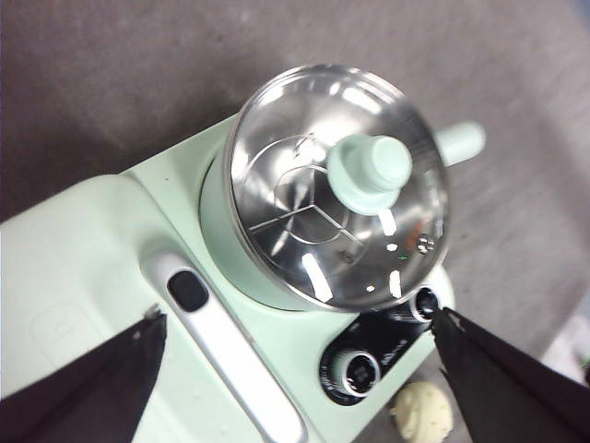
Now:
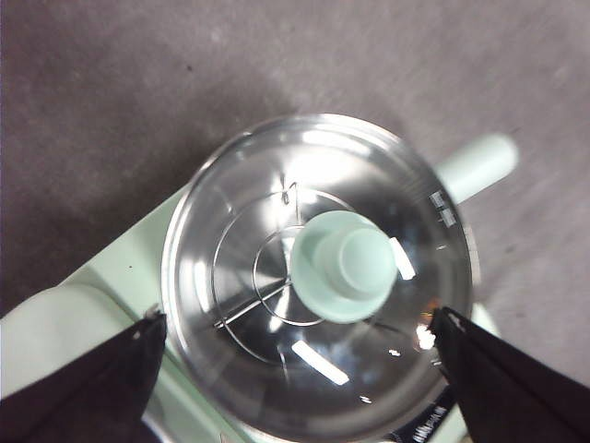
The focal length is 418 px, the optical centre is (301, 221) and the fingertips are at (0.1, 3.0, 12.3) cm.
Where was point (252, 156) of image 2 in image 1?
[291, 95]
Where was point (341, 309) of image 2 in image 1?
[363, 203]
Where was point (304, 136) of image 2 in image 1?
[332, 87]
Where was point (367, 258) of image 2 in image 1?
[390, 160]
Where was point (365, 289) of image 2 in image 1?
[387, 181]
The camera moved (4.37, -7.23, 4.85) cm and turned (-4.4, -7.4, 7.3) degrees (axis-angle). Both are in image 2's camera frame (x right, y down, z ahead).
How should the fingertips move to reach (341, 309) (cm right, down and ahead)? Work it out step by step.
Match in image 1: (363, 203)
Lens distortion: small
With the camera's turn undone = (363, 203) rotated by (4.4, 7.4, -7.3) degrees = (415, 158)
Shift in y = 158 - 309 = -151 px
Pixels from centre = 158 - 221 = -63 px
Depth = (focal length · move down - pixels from centre · move ahead) / shift = (418 · (-7.23) - (-63) · 4.85) / (-151) = (-3022.14 - (-305.55)) / (-151) = -2716.59 / (-151) = 18.0 cm
Right of the camera = (x - centre x) · depth / focal length = (341 - 301) · 18.0 / 418 = 1.7 cm
Down from the camera = (y - centre y) · depth / focal length = (309 - 221) · 18.0 / 418 = 3.8 cm
From the fingertips = (right, down, depth) - fingertips = (1.7, 3.8, 18.0) - (0.1, 3.0, 12.3) = (1.6, 0.8, 5.7) cm
Between the fingers? no
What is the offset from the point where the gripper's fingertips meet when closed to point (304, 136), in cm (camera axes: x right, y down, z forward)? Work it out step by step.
Match in image 1: (332, 87)
Lens distortion: small
With the camera's turn undone = (332, 87) rotated by (4.4, 7.4, -7.3) degrees = (368, 42)
Shift in y = 42 - 136 = -94 px
Pixels from centre = 42 - 221 = -179 px
Depth = (focal length · move down - pixels from centre · move ahead) / shift = (418 · (-7.23) - (-179) · 4.85) / (-94) = (-3022.14 - (-868.15)) / (-94) = -2153.99 / (-94) = 22.9 cm
Right of the camera = (x - centre x) · depth / focal length = (304 - 301) · 22.9 / 418 = 0.2 cm
Down from the camera = (y - centre y) · depth / focal length = (136 - 221) · 22.9 / 418 = -4.7 cm
From the fingertips = (right, down, depth) - fingertips = (0.2, -4.7, 22.9) - (0.1, 3.0, 12.3) = (0.1, -7.7, 10.6) cm
Between the fingers? no
